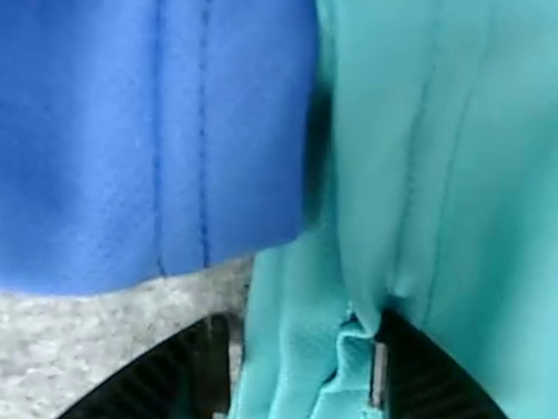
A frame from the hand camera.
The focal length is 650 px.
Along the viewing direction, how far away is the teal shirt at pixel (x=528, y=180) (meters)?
0.101
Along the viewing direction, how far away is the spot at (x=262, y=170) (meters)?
0.086
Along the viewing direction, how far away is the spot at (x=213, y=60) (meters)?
0.079
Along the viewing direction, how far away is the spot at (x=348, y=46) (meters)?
0.084
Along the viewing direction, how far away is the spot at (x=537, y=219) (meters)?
0.104
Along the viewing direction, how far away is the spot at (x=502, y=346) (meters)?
0.117
